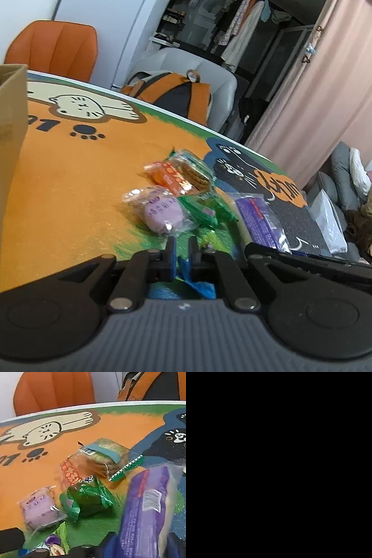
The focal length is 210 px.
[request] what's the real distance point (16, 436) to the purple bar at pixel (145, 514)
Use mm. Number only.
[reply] 470
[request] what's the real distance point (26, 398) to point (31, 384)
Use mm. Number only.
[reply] 88
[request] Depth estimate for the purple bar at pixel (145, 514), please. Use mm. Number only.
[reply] 128
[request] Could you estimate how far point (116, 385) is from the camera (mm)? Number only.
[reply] 1111
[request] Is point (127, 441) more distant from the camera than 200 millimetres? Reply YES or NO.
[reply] YES.
